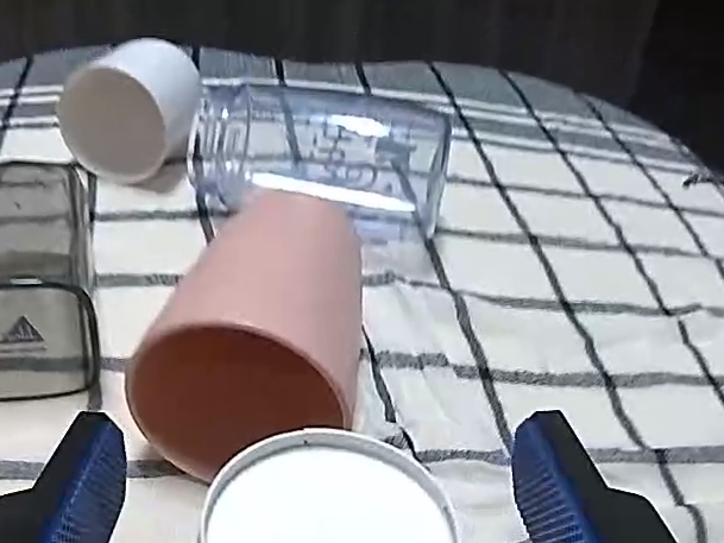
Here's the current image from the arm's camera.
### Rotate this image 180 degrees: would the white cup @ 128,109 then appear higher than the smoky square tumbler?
No.

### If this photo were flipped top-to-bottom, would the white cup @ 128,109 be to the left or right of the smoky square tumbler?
Right.

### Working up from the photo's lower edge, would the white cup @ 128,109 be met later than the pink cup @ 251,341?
Yes.

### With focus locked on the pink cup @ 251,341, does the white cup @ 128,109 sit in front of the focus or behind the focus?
Behind the focus.

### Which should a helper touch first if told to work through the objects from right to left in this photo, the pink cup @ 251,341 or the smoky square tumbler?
The pink cup.

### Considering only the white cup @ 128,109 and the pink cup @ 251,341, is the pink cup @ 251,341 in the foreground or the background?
The foreground.

